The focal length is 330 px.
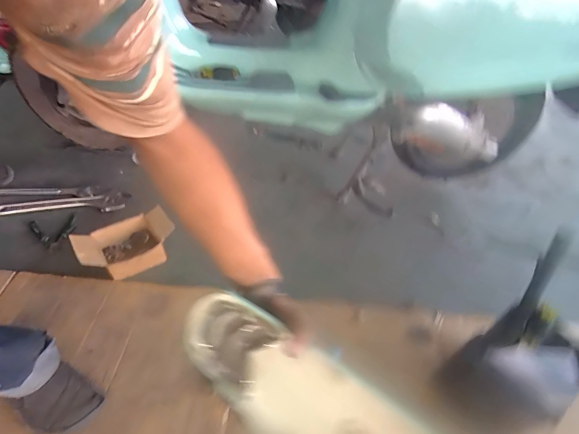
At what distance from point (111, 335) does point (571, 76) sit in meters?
1.311

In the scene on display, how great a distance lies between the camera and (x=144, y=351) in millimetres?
746

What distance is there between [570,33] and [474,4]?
8.79 inches

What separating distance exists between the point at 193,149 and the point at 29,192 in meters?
0.948

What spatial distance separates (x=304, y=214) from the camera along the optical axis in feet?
3.934

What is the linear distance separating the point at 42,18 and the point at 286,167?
102.7cm

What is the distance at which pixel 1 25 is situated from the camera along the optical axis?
147.6cm

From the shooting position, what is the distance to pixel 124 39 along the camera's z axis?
8.78 inches

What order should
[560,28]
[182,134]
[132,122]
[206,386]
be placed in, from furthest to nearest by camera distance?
[560,28] → [206,386] → [182,134] → [132,122]

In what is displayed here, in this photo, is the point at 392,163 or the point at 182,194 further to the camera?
the point at 392,163

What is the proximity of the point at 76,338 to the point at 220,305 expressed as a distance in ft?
1.725

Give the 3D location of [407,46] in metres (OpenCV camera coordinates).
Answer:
(0.380, -0.549, 1.050)

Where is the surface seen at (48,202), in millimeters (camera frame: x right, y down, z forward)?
(-745, -45, 1005)

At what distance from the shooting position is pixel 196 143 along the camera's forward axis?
1.244 ft

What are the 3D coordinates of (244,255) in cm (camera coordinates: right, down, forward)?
(-5.6, 4.9, 40.9)

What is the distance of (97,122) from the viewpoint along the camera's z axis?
0.289 meters

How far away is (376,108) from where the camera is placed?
34.96 inches

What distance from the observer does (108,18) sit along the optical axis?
0.656 feet

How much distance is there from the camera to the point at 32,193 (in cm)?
101.8

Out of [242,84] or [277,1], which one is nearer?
[242,84]

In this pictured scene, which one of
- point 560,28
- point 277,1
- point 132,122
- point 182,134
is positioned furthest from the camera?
point 277,1

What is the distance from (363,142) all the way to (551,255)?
0.954 metres

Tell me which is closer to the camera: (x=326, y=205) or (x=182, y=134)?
(x=182, y=134)
